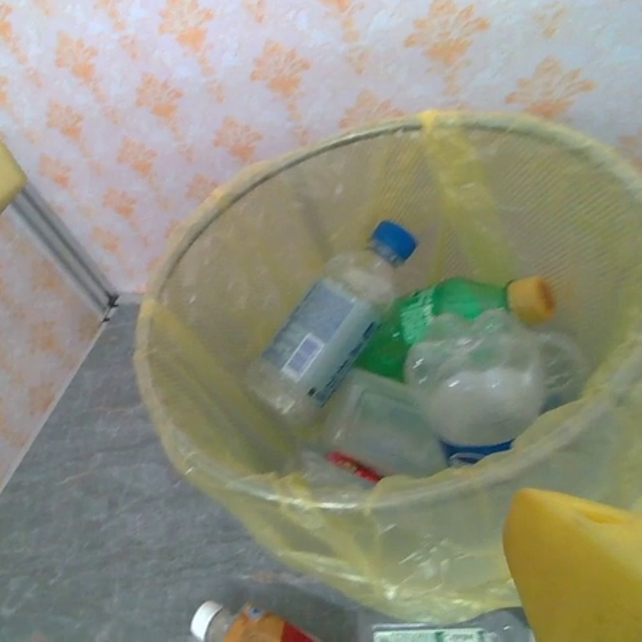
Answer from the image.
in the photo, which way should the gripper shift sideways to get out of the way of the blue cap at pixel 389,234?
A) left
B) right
A) left

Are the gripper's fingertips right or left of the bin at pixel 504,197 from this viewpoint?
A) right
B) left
B) left

